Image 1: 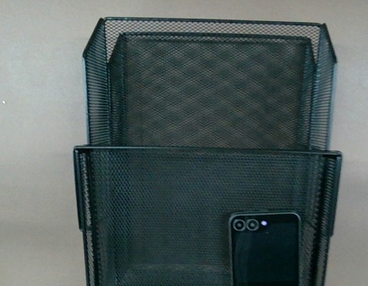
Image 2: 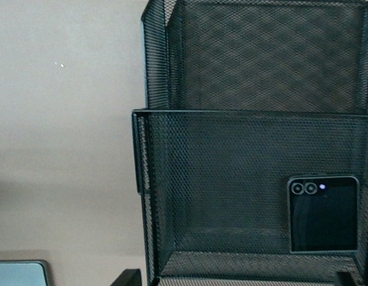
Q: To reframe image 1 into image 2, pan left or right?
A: Left
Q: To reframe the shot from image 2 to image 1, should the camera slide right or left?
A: Right
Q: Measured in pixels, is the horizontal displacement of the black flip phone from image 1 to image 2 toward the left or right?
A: Right
